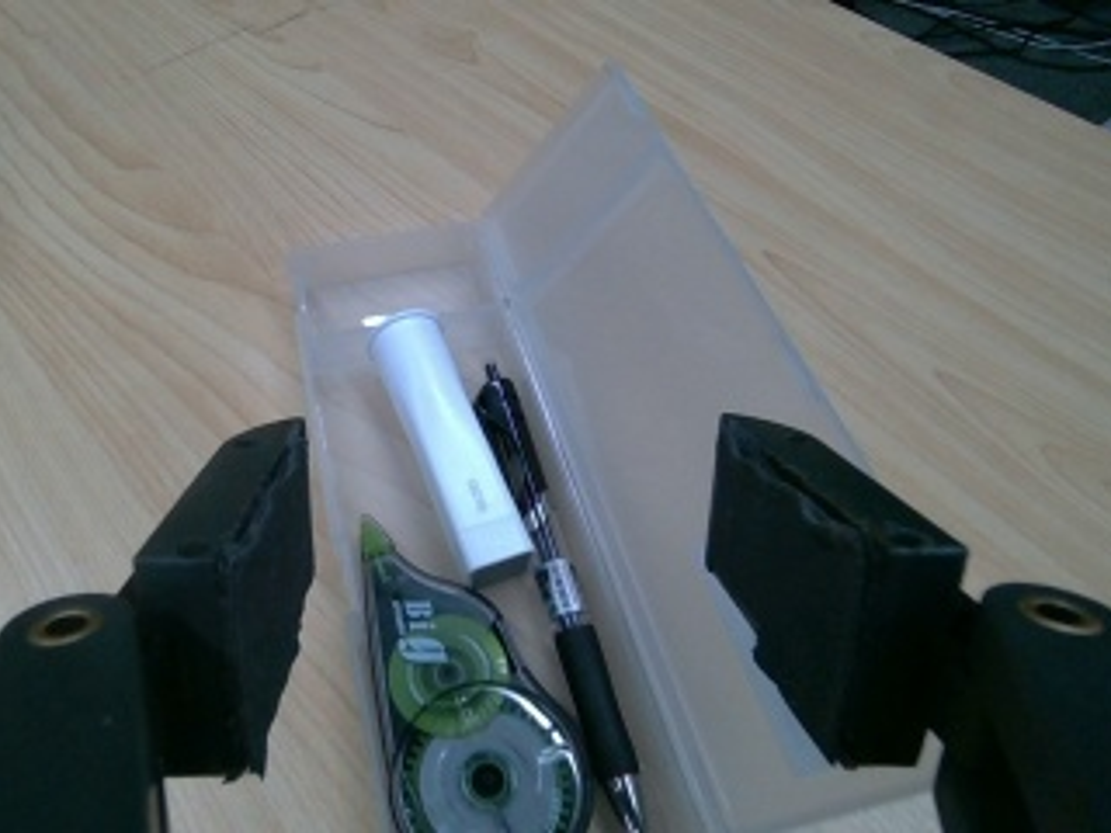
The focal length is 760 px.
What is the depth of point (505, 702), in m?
0.186
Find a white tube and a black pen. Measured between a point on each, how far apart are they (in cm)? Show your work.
White tube: pixel (453, 446), depth ≈ 22.5 cm
Black pen: pixel (550, 557), depth ≈ 21.8 cm
Offset in the image plane ≈ 4.2 cm
Depth offset = 22.5 − 21.8 = 0.7 cm
Total distance = √(offset in the image plane² + depth offset²) = √(4.2² + 0.7²) = 4.3 cm
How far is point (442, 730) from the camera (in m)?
0.182
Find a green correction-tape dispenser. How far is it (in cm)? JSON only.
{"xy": [446, 678], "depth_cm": 19.0}
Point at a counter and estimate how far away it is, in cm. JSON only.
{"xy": [29, 348], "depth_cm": 27.0}
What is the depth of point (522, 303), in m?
0.272
